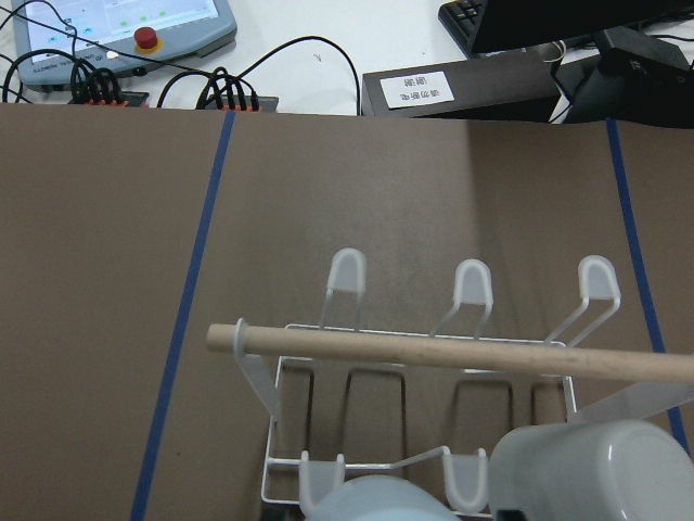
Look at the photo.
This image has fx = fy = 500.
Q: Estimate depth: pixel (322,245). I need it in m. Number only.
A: 0.457
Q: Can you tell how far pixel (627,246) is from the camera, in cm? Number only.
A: 45.7
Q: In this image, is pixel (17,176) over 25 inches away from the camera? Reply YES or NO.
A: NO
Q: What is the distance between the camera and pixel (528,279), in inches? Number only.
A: 17.4
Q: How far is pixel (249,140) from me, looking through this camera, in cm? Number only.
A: 51.4
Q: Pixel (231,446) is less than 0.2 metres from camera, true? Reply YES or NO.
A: NO
